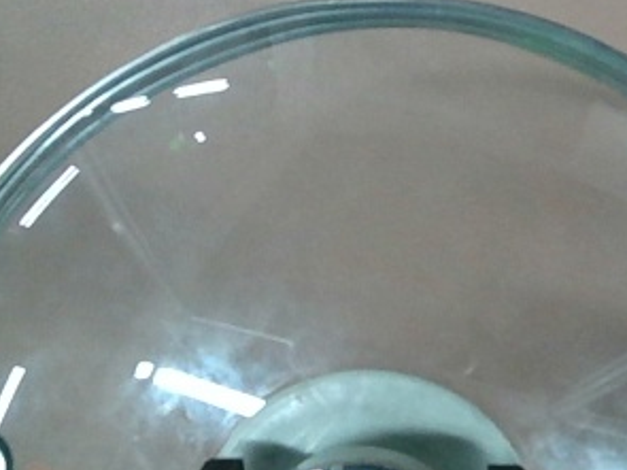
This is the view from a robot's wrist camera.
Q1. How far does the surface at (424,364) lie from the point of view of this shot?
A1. approximately 31.0 cm

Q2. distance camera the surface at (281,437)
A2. approximately 16.0 cm

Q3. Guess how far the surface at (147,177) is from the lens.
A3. approximately 23.1 cm

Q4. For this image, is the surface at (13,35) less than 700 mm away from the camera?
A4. yep

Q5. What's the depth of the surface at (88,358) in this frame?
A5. approximately 23.2 cm

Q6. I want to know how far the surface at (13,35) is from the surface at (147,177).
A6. approximately 16.5 cm

